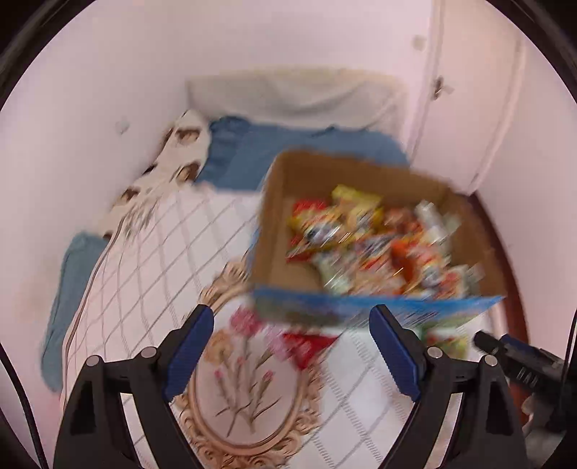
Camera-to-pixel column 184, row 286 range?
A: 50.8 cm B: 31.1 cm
B
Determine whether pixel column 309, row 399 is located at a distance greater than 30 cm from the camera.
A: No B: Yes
A
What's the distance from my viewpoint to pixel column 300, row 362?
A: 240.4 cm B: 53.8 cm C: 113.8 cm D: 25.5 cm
D
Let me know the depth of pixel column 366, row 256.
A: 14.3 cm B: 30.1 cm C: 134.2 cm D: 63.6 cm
B
